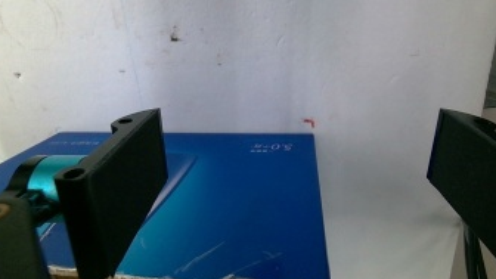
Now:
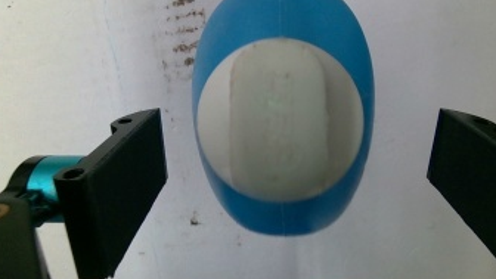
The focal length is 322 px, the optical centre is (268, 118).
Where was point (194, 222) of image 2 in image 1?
[174, 38]
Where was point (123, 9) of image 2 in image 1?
out of view
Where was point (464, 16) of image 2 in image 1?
out of view
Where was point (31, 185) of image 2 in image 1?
on the gripper
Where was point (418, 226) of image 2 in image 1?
[401, 52]
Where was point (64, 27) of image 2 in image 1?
out of view
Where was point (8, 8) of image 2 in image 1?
out of view
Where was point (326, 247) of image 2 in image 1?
[307, 71]
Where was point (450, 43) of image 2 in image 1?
out of view
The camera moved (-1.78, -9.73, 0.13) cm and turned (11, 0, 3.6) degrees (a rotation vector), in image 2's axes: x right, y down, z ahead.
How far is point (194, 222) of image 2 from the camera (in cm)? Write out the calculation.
Match in image 1: (174, 38)
Lens distortion: small
Without the rotation = (174, 38) rotated by (-11, 0, -3.6) degrees = (174, 107)
Shift in y = 107 - 222 = -115 px
Pixels from centre = 107 - 118 = -11 px
Depth = (focal length × move down - pixels from centre × move ahead) / shift = (322 × (-9.73) - (-11) × 0.13) / (-115) = (-3133.06 - (-1.43)) / (-115) = -3131.63 / (-115) = 27.2 cm
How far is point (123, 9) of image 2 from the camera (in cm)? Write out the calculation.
Match in image 1: out of view, so can't triangulate
Estimated depth ≈ 24.4 cm
